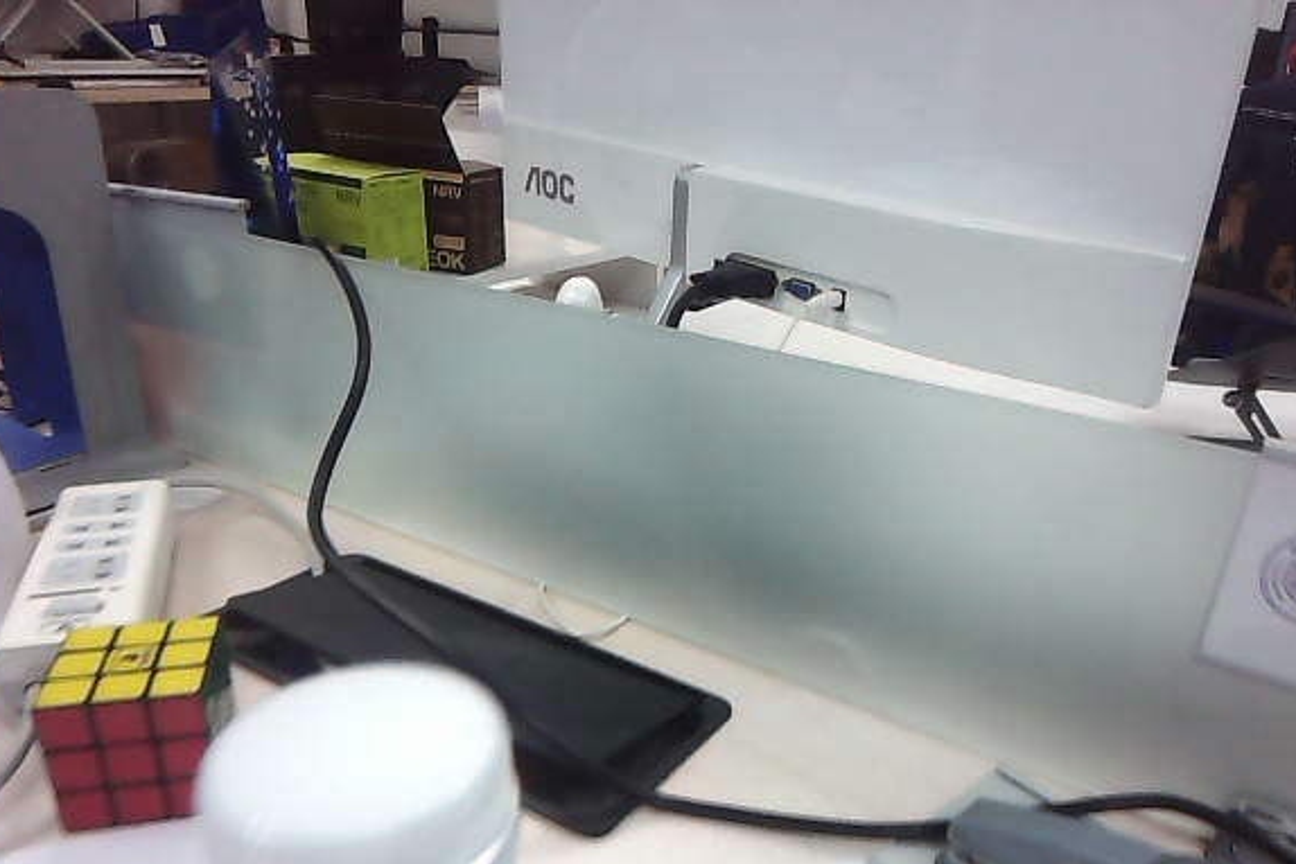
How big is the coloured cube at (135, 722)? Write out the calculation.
Physical size: about 7.6 cm
Endpoints: (126, 628), (145, 821)
Apparent size = sqrt((145 - 126)^2 + (821 - 628)^2) = 194 px
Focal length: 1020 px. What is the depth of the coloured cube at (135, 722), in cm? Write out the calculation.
Depth = focal length * physical size / apparent size = 1020 * 7.6 / 194 = 40.0 cm
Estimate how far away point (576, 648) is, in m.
0.525
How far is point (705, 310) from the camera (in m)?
0.628
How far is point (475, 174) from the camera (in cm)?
89.0
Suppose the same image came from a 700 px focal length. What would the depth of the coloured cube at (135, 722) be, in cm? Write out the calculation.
Depth = focal length * physical size / apparent size = 700 * 7.6 / 194 = 27.4 cm
